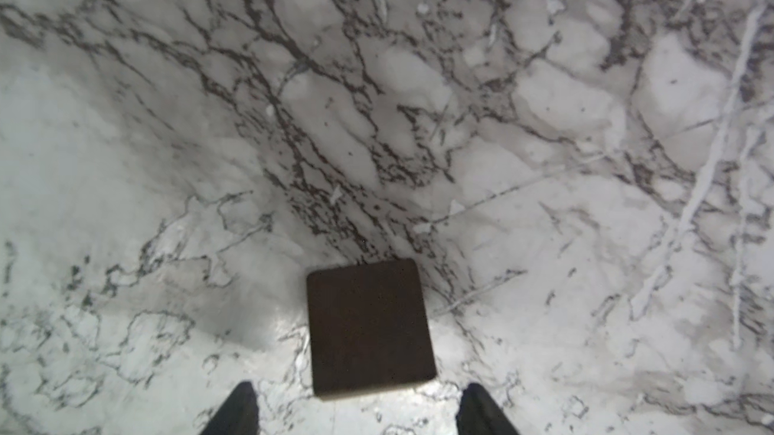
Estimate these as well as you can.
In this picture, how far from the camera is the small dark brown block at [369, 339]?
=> 10 centimetres.
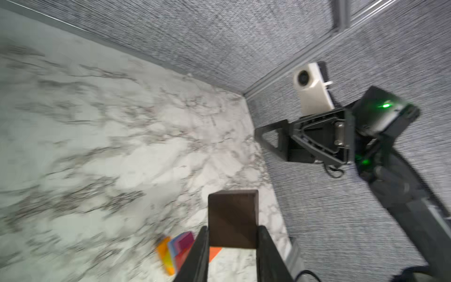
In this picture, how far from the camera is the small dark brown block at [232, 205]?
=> 9 centimetres.
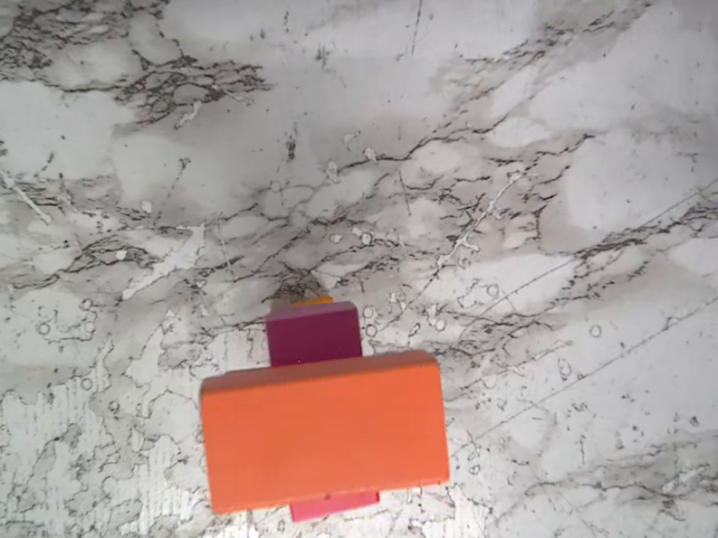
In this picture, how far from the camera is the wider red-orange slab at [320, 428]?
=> 15 centimetres.
